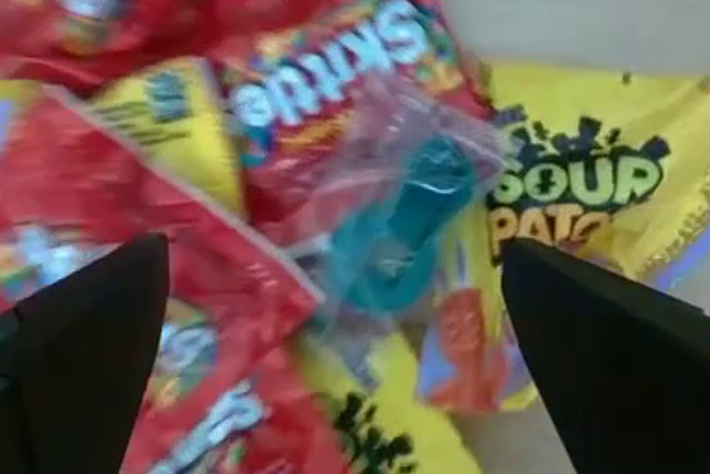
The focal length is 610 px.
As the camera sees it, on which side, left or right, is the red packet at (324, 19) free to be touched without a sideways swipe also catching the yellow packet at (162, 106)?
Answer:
right
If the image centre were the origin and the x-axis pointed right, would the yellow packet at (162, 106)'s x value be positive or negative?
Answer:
negative
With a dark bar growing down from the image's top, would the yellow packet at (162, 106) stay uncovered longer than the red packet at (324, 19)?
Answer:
yes
